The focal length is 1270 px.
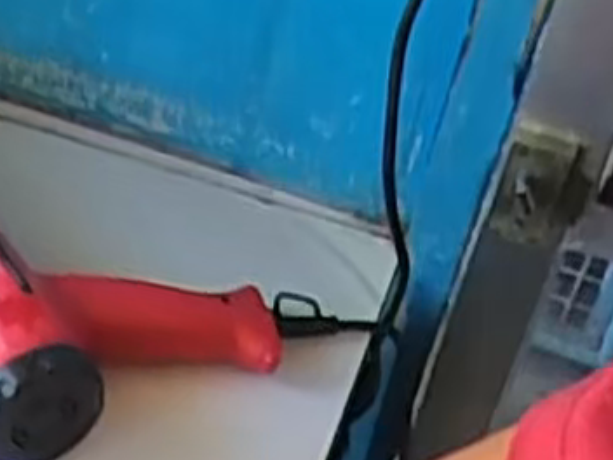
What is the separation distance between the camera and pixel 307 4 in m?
0.824

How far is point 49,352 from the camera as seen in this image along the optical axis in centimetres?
59.9

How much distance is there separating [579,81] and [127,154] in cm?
29.8

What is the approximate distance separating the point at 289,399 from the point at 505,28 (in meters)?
0.231

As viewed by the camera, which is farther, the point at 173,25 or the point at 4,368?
the point at 173,25

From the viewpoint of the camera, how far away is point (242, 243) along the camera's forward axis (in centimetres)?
85.0

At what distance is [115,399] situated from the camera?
0.685 meters

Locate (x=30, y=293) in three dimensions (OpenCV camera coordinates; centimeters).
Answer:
(-13.9, 3.2, 63.5)

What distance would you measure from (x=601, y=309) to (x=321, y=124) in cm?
108.6

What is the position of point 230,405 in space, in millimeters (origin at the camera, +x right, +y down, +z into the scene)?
(-42, 96, 698)

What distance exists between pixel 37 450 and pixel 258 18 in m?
0.364

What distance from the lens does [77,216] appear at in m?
0.887

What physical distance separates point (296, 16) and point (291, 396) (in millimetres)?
275

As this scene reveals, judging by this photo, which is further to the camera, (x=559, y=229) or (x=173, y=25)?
(x=173, y=25)

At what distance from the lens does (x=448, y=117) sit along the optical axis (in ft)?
2.407

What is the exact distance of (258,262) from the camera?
33.67 inches

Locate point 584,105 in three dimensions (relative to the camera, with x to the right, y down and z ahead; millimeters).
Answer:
(163, -74, 766)

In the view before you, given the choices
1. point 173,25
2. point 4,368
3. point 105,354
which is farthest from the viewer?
point 173,25

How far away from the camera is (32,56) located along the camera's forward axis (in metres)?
0.856

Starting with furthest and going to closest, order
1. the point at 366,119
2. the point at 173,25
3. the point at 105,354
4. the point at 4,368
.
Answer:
the point at 173,25 → the point at 366,119 → the point at 105,354 → the point at 4,368

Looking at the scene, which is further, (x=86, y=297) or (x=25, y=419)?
(x=86, y=297)

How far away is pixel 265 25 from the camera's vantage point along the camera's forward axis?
86.5cm
